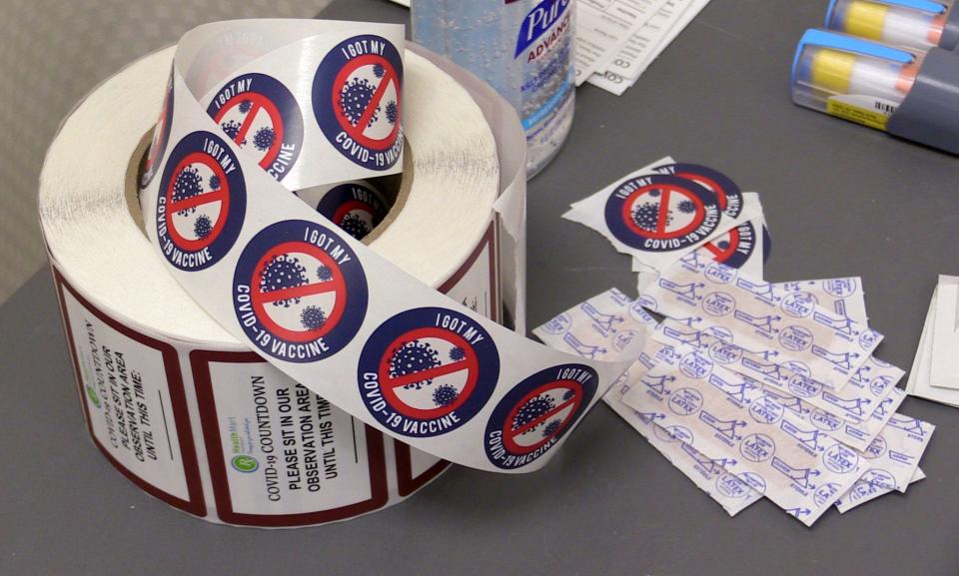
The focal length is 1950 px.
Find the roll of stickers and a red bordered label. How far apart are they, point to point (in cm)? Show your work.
Roll of stickers: pixel (300, 275), depth ≈ 65.2 cm
Red bordered label: pixel (133, 402), depth ≈ 69.3 cm
Difference in the image plane ≈ 7.8 cm
Depth difference = 69.3 − 65.2 = 4.1 cm
Straight-line distance = √(difference in the image plane² + depth difference²) = √(7.8² + 4.1²) = 8.8 cm
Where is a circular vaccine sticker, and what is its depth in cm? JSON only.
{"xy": [428, 371], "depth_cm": 66.2}
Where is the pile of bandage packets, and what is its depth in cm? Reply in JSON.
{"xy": [741, 353], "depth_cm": 75.9}
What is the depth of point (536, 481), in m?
0.725
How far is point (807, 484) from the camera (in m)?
0.715
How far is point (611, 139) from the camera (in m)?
0.861
